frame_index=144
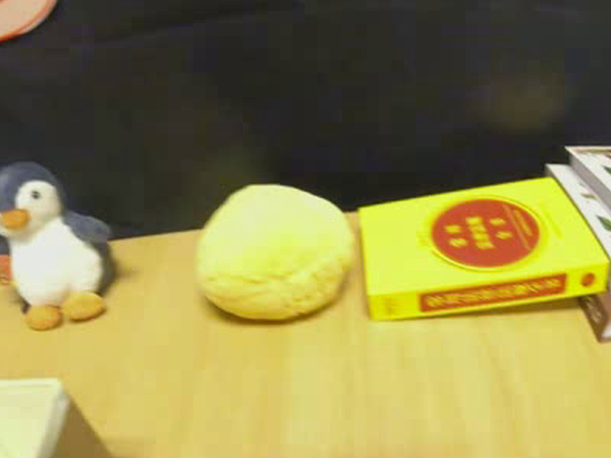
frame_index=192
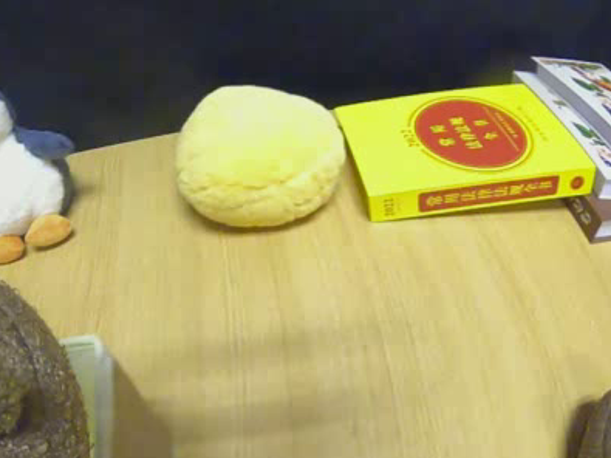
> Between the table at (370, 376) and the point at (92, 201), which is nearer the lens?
I'd say the table at (370, 376).
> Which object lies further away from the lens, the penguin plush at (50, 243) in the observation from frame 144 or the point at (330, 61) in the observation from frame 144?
The point at (330, 61) in the observation from frame 144, by depth.
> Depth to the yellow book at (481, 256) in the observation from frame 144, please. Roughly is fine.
The depth is 526 millimetres.
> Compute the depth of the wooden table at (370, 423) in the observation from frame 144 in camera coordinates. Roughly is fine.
The wooden table at (370, 423) in the observation from frame 144 sits about 414 millimetres away.
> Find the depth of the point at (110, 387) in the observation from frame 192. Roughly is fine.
Estimated at 211 millimetres.
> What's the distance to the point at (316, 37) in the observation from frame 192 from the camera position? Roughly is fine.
648 millimetres.
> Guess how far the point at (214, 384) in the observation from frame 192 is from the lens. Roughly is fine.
Somewhere near 388 millimetres.
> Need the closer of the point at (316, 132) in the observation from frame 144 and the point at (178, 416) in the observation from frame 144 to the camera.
The closer one is the point at (178, 416) in the observation from frame 144.
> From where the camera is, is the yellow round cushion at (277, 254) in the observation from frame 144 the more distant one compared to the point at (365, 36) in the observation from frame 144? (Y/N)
N
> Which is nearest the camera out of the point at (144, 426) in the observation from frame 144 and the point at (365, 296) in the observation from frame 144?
The point at (144, 426) in the observation from frame 144 is in front.
